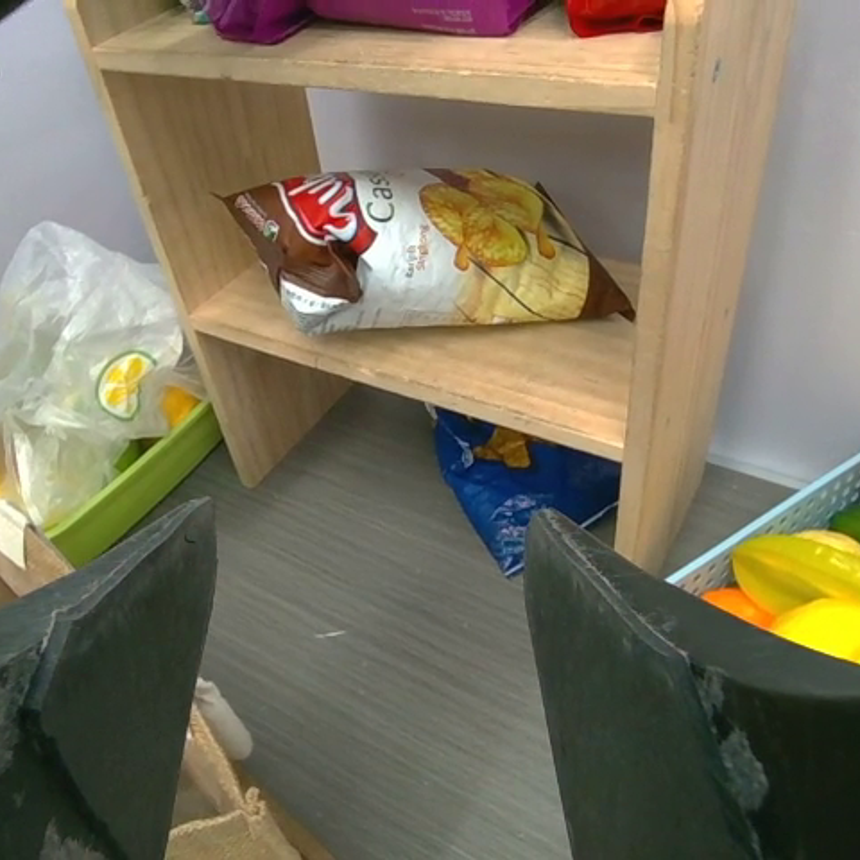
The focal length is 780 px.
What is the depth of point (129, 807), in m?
0.101
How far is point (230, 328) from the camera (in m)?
0.632
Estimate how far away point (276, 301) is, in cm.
64.4
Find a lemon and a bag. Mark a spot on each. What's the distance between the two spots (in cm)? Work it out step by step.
Lemon: at (832, 626), depth ≈ 46.2 cm
Bag: at (395, 249), depth ≈ 50.2 cm
Difference across the image ≈ 35.1 cm
Depth difference = 50.2 - 46.2 = 4.0 cm
Distance = √(difference across the image² + depth difference²) = √(35.1² + 4.0²) = 35.3 cm
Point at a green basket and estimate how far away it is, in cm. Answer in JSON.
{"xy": [156, 466], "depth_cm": 74.9}
